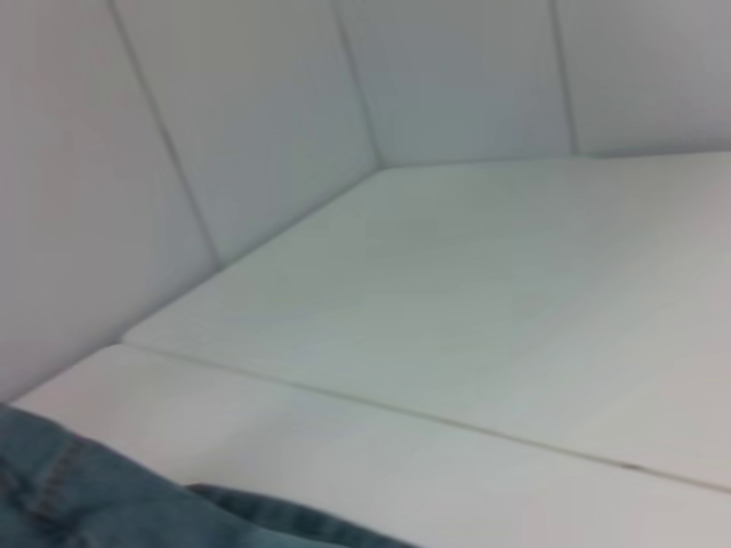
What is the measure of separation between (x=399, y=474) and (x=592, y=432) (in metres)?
0.140

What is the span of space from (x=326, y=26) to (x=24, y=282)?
60.2 cm

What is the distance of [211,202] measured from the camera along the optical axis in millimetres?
1011

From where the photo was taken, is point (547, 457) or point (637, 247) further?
point (637, 247)

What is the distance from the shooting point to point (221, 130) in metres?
1.007

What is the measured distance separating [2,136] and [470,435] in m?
0.636

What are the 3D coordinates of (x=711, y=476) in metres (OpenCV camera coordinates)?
(0.204, 0.121, 0.421)

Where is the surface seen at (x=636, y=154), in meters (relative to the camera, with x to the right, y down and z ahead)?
(0.354, -0.163, 0.937)

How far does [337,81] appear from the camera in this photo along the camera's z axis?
1.150 metres

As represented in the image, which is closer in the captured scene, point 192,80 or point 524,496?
point 524,496

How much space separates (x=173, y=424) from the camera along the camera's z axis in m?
0.674

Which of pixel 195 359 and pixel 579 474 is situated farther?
pixel 195 359

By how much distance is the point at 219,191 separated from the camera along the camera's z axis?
101.8cm

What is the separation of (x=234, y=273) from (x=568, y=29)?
1.855 ft

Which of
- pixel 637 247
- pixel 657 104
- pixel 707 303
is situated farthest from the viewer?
pixel 657 104

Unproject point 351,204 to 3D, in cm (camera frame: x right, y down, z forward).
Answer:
(-3.6, -11.7, 113.0)

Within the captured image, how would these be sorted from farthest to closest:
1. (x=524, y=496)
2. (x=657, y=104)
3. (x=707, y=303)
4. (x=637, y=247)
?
(x=657, y=104), (x=637, y=247), (x=707, y=303), (x=524, y=496)

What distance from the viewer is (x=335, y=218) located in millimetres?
1089

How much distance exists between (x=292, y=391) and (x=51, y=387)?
359 millimetres

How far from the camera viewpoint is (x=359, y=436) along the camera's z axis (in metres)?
0.564

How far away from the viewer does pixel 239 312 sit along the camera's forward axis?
2.867ft

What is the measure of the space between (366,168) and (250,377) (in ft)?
1.971

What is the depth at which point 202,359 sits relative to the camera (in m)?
0.784
